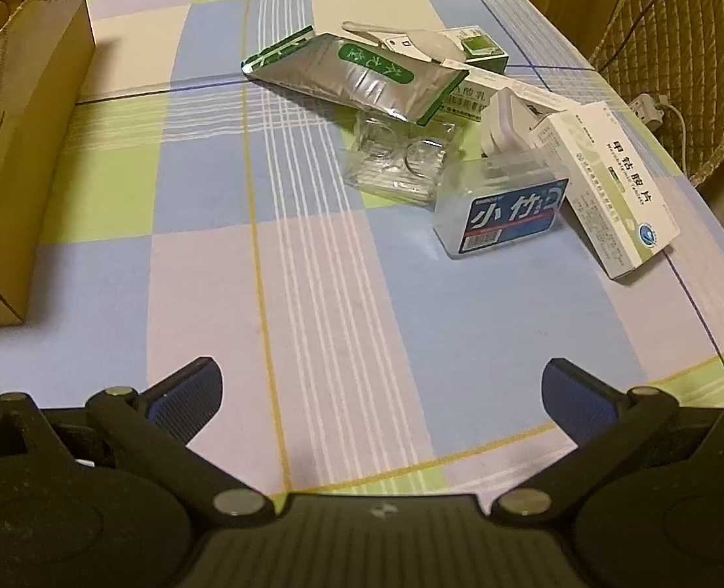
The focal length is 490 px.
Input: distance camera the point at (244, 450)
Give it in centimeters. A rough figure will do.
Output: about 24 cm
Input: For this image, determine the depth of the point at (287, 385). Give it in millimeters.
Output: about 257 mm
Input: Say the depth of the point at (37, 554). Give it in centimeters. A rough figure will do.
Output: about 5 cm
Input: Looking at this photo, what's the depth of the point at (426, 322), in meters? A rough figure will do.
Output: about 0.28 m
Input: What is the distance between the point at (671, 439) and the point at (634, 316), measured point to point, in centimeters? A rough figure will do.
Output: about 25 cm
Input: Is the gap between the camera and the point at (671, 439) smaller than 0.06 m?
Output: no
